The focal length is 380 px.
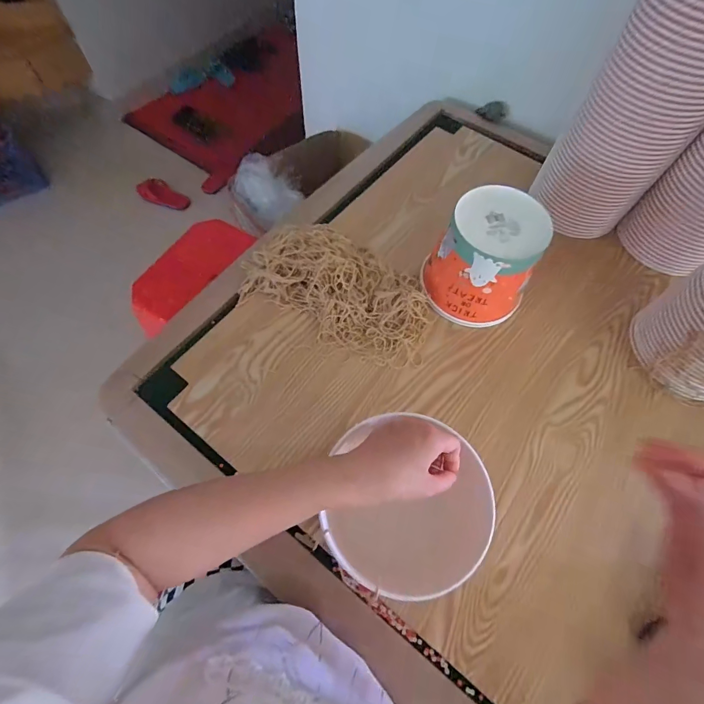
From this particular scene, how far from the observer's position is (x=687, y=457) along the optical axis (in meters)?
0.506

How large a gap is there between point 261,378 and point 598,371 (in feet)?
1.641

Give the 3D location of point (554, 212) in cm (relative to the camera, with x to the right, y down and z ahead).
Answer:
(35.9, -24.8, 67.7)

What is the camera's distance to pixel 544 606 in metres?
0.441

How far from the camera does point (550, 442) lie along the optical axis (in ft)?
1.717

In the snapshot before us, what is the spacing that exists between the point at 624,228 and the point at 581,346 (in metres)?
0.249

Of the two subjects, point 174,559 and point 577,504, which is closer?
point 174,559

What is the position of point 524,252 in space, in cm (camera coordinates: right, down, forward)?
(22.2, -12.8, 48.8)

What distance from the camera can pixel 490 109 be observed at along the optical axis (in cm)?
82.4

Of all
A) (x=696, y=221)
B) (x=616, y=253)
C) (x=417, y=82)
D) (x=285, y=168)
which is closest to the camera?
(x=696, y=221)

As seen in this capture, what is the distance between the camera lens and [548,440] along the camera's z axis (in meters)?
0.524

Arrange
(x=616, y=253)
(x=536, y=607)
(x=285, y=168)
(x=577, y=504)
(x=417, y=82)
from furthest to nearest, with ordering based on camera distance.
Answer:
(x=417, y=82), (x=285, y=168), (x=616, y=253), (x=577, y=504), (x=536, y=607)

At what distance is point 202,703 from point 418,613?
271mm

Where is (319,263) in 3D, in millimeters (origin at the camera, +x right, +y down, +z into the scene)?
(-48, -131, 565)

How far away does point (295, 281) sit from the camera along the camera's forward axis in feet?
1.950

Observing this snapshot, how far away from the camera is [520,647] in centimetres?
42.5

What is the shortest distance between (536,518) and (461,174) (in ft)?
2.017

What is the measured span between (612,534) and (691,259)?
426 mm

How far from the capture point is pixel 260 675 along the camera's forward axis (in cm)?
28.6

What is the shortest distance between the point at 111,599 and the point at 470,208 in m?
0.549

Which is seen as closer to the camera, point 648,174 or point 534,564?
point 534,564

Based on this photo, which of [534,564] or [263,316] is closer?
[534,564]

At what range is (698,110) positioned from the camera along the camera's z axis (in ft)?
1.645
